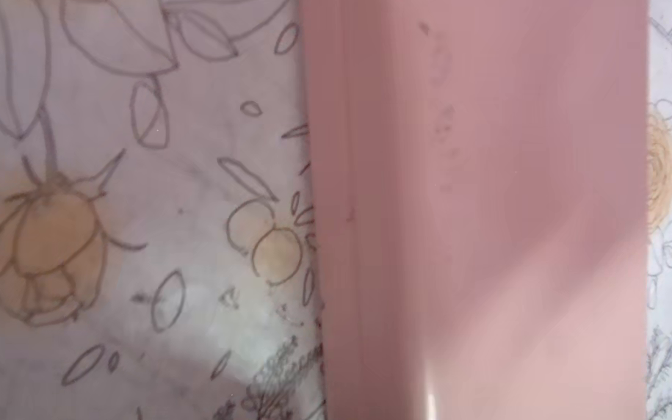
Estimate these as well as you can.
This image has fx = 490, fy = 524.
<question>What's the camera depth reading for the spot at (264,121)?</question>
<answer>3.5 inches</answer>
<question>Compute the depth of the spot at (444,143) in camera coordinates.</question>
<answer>3.3 inches</answer>
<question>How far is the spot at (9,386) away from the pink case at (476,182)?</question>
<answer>3.1 inches</answer>
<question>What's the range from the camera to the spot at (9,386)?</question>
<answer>2.8 inches</answer>
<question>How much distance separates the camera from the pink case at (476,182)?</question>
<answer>3.5 inches</answer>
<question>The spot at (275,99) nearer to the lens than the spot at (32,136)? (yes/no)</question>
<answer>no</answer>
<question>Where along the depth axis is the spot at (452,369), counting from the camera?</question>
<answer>3.5 inches</answer>
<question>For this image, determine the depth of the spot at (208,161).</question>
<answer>3.3 inches</answer>
